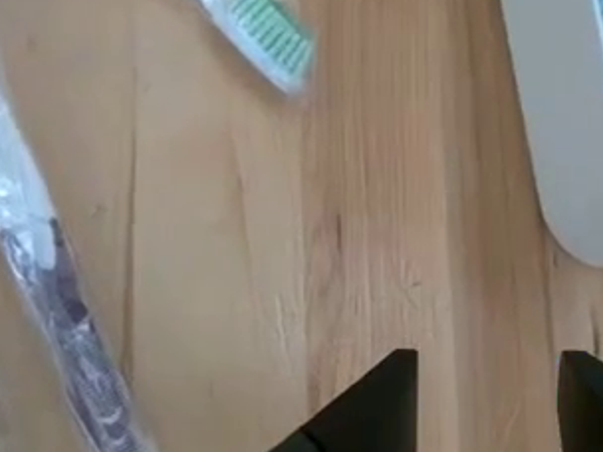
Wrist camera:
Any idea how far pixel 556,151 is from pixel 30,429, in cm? 15.5
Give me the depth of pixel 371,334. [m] 0.181
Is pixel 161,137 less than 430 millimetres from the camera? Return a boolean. true
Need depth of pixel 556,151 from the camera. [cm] 18.2
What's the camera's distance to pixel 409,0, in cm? 20.5
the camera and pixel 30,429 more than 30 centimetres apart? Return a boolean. false
